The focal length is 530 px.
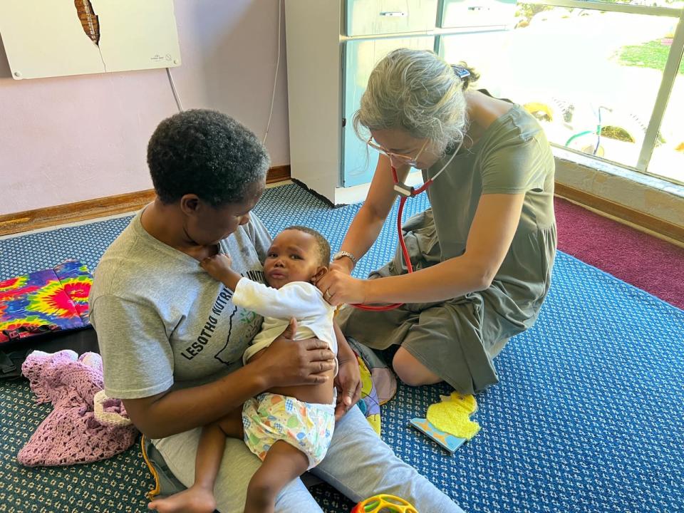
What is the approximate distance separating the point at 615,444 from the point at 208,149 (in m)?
1.37

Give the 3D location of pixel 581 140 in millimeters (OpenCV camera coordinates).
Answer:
(1449, -700, 3203)

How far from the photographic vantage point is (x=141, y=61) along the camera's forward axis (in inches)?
98.5

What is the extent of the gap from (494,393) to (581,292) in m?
0.79

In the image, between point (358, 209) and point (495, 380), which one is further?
point (358, 209)

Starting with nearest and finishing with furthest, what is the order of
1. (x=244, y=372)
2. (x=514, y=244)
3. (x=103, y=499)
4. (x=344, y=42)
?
1. (x=244, y=372)
2. (x=103, y=499)
3. (x=514, y=244)
4. (x=344, y=42)

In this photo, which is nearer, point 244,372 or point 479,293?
point 244,372

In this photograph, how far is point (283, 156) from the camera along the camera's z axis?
123 inches

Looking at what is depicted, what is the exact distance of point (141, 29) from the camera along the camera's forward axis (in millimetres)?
2453

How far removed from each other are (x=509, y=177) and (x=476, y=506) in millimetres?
814

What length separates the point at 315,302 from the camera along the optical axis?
118 cm

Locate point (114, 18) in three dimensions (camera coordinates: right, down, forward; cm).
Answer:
(-102, -107, 238)

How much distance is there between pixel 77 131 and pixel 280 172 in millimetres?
1087

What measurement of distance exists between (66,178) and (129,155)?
312 millimetres

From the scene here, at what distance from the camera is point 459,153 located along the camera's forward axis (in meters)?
1.48

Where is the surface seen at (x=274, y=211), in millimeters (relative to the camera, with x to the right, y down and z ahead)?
(-353, -233, 2775)

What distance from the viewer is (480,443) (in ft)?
4.87

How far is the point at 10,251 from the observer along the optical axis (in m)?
2.36

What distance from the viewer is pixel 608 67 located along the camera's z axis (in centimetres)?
299

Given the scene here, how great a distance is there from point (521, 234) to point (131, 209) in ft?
6.61

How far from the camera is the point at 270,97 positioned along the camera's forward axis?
293cm

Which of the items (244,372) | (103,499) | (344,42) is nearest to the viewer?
(244,372)

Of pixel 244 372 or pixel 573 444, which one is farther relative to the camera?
pixel 573 444
